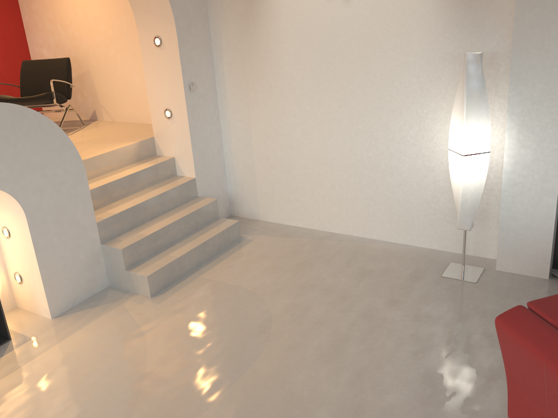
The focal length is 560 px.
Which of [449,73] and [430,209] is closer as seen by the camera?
[449,73]

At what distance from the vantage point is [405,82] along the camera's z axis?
4715 millimetres

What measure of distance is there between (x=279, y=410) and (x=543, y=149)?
269cm

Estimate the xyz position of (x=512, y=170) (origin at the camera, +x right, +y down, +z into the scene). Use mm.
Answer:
(1803, -301, 4304)

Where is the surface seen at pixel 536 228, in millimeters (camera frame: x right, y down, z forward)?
(2016, 152, 4355)

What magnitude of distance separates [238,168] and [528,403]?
3.95 m

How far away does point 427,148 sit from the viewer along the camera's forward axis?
4808 mm

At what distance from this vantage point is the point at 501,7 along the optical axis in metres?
4.14

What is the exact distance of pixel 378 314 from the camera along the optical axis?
4132mm

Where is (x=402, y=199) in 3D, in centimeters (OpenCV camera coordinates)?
(113, -9, 510)

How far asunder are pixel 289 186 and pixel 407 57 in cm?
178

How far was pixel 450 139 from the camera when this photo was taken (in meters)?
4.30

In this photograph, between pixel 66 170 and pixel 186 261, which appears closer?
pixel 66 170

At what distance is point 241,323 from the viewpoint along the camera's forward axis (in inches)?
164

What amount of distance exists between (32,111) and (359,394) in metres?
3.00

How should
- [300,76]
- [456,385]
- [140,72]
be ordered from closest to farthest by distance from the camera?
[456,385], [300,76], [140,72]

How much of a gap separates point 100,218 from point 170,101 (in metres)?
1.44

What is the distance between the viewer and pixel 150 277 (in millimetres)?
4595

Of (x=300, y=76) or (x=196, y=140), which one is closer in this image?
(x=300, y=76)

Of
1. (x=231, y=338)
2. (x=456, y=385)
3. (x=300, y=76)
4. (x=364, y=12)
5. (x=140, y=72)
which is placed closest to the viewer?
(x=456, y=385)

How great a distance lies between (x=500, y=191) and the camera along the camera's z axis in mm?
4604

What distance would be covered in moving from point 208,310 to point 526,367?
2.46 m

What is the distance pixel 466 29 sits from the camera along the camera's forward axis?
4323 mm
